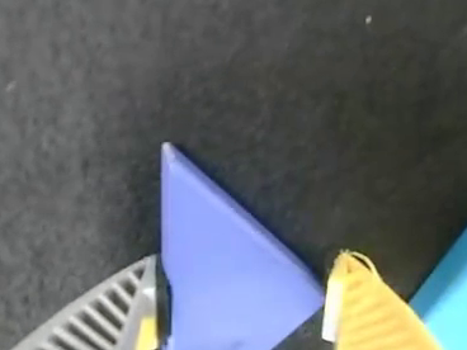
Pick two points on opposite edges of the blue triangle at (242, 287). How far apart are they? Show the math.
Real size ~ 2.9 cm
Endpoints: (170, 288), (320, 287)
Apparent size = sqrt((320 - 170)**2 + (288 - 287)**2) = 150 px
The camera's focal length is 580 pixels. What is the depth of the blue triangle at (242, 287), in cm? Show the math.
Distance = focal length * real size / apparent size = 580 * 2.9 / 150 = 11.2 cm
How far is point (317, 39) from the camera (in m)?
0.091
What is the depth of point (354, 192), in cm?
10.4
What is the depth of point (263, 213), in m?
0.106
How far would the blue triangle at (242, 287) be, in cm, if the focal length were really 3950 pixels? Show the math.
Distance = focal length * real size / apparent size = 3950 * 2.9 / 150 = 76.4 cm
